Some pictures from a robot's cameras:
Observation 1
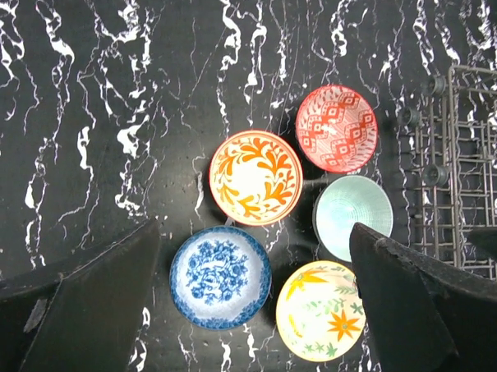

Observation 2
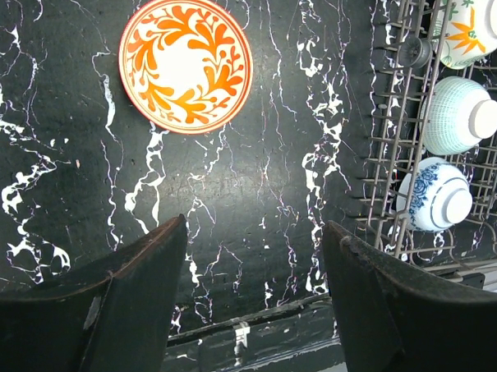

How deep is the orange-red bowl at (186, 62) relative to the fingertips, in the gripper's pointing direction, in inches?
8.2
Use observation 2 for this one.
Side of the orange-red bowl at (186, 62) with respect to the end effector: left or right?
left
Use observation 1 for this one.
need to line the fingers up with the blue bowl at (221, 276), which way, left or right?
left
